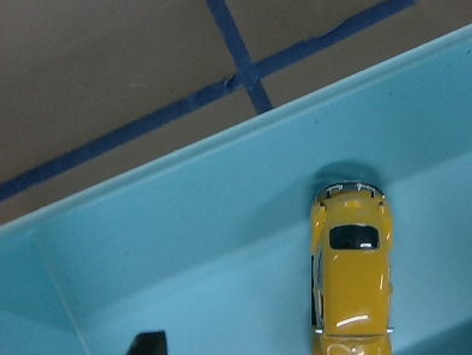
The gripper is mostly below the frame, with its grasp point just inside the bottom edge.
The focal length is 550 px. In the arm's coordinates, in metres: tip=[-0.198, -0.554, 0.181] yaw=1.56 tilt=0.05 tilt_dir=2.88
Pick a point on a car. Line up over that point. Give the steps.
Car: at (352, 240)
Where the gripper would land: (311, 232)
Gap right in the image ~ 0.023 m
Gap up in the image ~ -0.003 m
Image right, in the arm's axes = (cos(yaw), sin(yaw)) = (cos(1.56), sin(1.56)) = (0.011, 1.000)
Image up, in the arm's axes = (-sin(yaw), cos(yaw)) = (-1.000, 0.011)
Move = gap right * image right + gap up * image up = 0.023 * (0.011, 1.000) + (-0.003) * (-1.000, 0.011) = (0.003, 0.023) m
Goal = tip + move = (-0.198, -0.554) + (0.003, 0.023) = (-0.195, -0.531) m
Distance to move = sqrt(0.003**2 + 0.023**2) = 0.023 m
Lined up before moving (within 0.02 m)? 0.023 >= 0.02, so no
